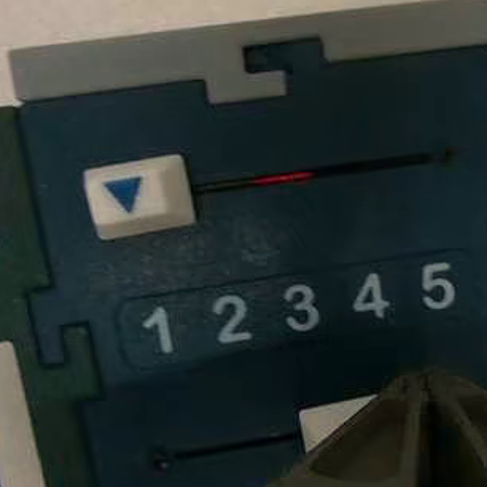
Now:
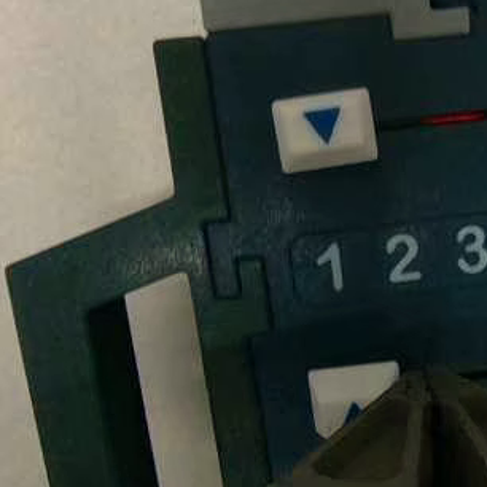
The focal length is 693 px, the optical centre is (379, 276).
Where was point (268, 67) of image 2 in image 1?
[84, 135]
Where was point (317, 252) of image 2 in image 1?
[143, 316]
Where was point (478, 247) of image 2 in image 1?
[307, 305]
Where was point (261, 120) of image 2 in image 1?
[77, 188]
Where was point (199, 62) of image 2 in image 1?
[13, 132]
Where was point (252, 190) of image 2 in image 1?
[73, 256]
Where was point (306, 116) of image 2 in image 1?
[108, 186]
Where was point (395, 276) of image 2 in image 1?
[224, 336]
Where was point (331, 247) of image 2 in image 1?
[158, 311]
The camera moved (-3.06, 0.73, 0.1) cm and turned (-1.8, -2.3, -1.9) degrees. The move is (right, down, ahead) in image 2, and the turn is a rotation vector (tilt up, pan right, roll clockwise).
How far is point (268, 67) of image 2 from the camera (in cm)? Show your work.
Same point in image 1: (84, 135)
Lens distortion: small
Without the rotation = (84, 135) rotated by (1.8, 2.3, 1.9) degrees = (119, 105)
Disparity in x = 119 - 268 = -149 px
Pixels from centre = 119 - 379 = -260 px
Depth = (focal length * move right - pixels from centre * move ahead) / disparity = (693 * (-3.06) - (-260) * 0.1) / (-149) = (-2120.58 - (-26)) / (-149) = -2094.58 / (-149) = 14.1 cm
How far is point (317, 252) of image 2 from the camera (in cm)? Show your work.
Same point in image 1: (143, 316)
Lens distortion: small
Without the rotation = (143, 316) rotated by (1.8, 2.3, 1.9) degrees = (173, 287)
Disparity in x = 173 - 317 = -144 px
Pixels from centre = 173 - 379 = -206 px
Depth = (focal length * move right - pixels from centre * move ahead) / disparity = (693 * (-3.06) - (-206) * 0.1) / (-144) = (-2120.58 - (-20.6)) / (-144) = -2099.98 / (-144) = 14.6 cm
